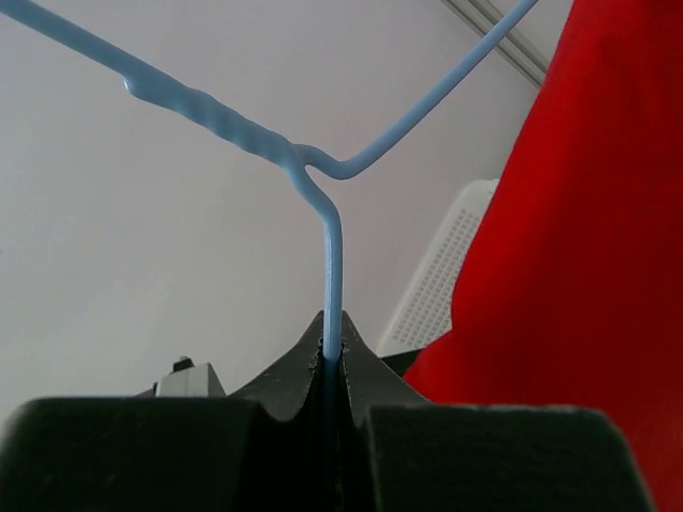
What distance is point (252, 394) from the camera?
76 millimetres

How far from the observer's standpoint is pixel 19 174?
1.522ft

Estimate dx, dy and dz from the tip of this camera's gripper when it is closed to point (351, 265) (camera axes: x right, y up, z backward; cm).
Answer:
(2.0, 1.2, -51.1)

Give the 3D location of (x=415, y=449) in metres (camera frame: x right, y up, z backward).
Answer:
(0.006, -0.014, -0.031)

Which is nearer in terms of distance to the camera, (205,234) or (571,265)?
(571,265)

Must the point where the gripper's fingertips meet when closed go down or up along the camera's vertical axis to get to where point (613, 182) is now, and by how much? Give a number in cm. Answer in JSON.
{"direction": "up", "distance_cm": 5.1}

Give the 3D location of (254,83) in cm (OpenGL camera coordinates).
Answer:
(-11.2, 22.7, -53.6)

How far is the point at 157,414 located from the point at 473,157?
727mm

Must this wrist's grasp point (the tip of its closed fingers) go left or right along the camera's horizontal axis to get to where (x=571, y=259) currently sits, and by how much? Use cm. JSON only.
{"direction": "right", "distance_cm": 9.4}

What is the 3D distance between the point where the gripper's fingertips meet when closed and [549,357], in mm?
87

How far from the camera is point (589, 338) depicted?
0.531 feet

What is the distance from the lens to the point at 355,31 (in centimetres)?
56.8

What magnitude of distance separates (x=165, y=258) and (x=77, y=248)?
10.2 cm

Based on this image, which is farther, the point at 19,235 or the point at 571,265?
the point at 19,235

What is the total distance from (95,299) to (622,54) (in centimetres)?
57.3

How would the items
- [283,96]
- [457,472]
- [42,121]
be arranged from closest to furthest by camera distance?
[457,472]
[42,121]
[283,96]

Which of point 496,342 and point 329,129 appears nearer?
point 496,342

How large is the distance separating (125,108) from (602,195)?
50.6 cm

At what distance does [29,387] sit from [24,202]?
23.6cm

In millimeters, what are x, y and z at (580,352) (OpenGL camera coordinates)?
(93, -36, -161)

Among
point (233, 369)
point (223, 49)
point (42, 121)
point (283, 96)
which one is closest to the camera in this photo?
point (42, 121)

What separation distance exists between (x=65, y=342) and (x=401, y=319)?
48.7 centimetres

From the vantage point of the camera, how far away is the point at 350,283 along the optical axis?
0.668 metres

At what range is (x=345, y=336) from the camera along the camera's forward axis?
0.117 m

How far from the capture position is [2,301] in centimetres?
48.8

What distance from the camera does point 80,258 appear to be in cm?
50.9

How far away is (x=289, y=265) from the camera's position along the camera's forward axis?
2.032ft
